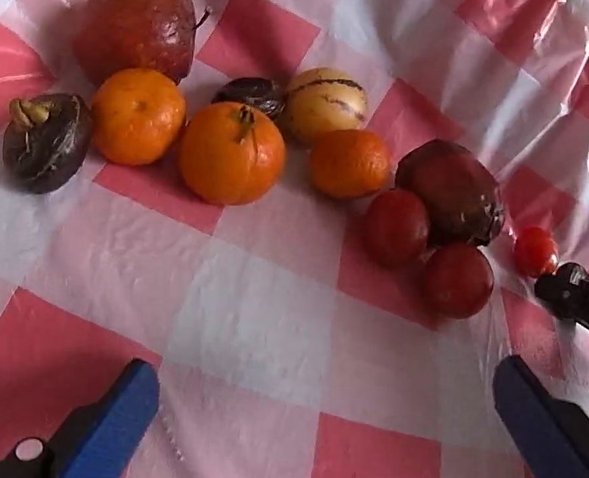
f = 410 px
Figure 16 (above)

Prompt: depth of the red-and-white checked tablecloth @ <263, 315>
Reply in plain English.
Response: About 0.152m.

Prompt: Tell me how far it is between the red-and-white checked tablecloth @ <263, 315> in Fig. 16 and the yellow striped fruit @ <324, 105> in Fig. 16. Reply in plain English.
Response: Estimated: 0.112m.

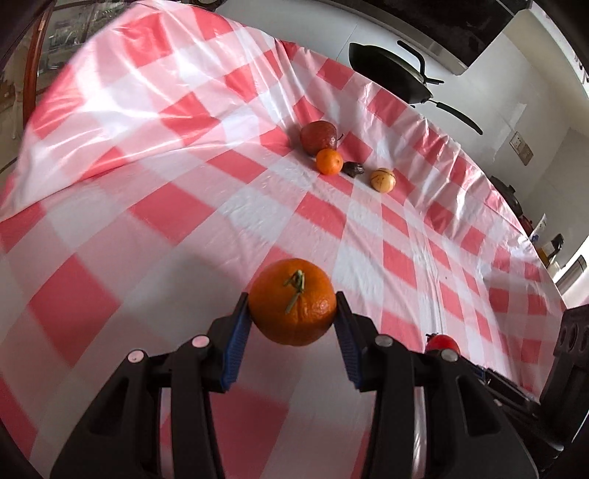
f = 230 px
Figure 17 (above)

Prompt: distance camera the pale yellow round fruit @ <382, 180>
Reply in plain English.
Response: 0.369m, roughly.

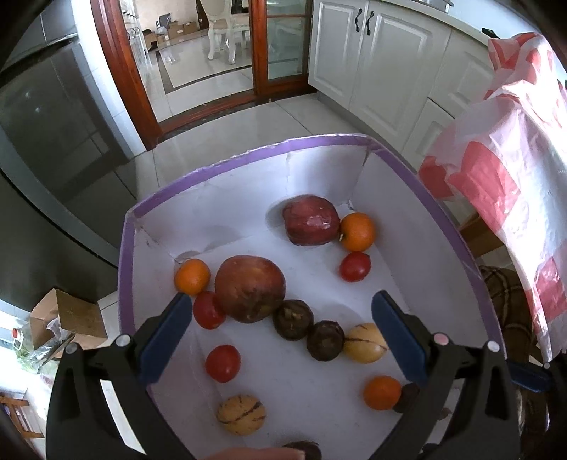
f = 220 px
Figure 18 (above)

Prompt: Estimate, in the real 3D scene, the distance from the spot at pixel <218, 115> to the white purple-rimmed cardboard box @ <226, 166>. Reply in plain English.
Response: Just about 1.248m.

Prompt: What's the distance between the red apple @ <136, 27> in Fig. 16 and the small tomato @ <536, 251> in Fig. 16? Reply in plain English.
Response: Estimated: 0.274m.

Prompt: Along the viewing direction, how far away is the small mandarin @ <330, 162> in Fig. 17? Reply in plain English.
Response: The depth is 0.311m.

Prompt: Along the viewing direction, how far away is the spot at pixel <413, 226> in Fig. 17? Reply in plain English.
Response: Close to 0.365m.

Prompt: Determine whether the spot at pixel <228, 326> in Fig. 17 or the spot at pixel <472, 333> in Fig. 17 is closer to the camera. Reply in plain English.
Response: The closer one is the spot at pixel <228, 326> in Fig. 17.

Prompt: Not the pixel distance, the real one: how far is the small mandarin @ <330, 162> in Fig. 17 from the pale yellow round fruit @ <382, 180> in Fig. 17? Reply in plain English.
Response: Around 0.119m.

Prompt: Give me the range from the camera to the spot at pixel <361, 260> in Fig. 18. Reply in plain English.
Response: That's 0.223m.

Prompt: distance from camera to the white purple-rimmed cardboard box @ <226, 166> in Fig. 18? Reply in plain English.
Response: Estimated at 0.174m.

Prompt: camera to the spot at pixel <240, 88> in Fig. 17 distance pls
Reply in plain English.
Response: Maybe 0.251m.

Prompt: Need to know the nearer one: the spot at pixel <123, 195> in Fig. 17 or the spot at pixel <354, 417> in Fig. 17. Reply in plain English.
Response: The spot at pixel <354, 417> in Fig. 17 is the nearer one.

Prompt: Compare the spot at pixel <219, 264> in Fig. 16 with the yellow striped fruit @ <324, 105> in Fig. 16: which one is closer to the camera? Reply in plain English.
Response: The spot at pixel <219, 264> in Fig. 16, I think.

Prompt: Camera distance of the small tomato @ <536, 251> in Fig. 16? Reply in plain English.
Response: That's 0.246m.

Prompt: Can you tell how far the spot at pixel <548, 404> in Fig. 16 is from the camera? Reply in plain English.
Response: It's about 0.075m away.

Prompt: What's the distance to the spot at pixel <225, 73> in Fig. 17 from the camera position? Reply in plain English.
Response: The camera is 0.222m from the spot at pixel <225, 73> in Fig. 17.

